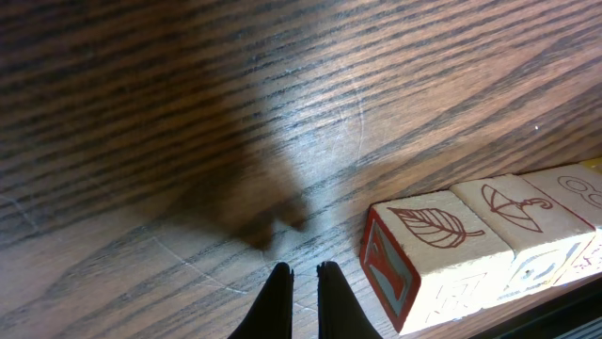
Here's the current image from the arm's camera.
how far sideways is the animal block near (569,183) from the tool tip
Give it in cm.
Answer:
Right by 9.7 cm.
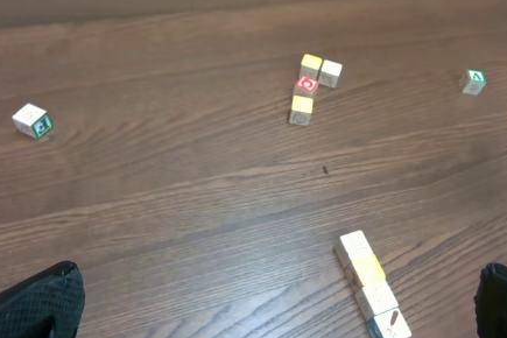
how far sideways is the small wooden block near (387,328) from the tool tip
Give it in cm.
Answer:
Right by 11.7 cm.
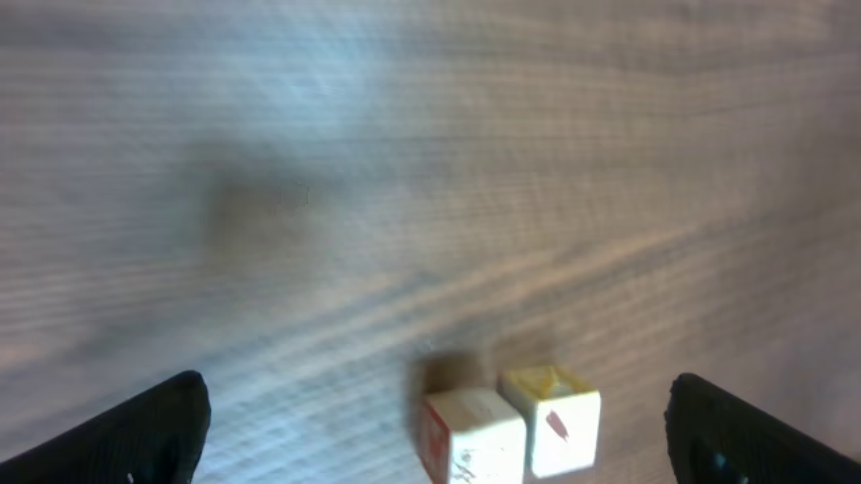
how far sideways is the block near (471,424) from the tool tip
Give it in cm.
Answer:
Right by 1.5 cm.
